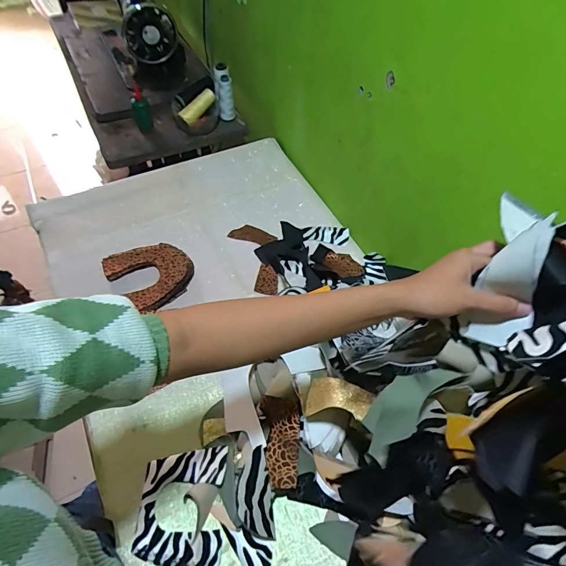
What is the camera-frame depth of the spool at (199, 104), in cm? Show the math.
Edge pixels: (183, 121), (214, 93)
Real span across the view: about 10.8 cm
Span in pixels = sqrt((214 - 183)^2 + (121 - 93)^2) = 42 px
Focal length: about 380 px
Depth = focal length * real span / span in pixels = 380 * 10.8 / 42 = 97.7 cm
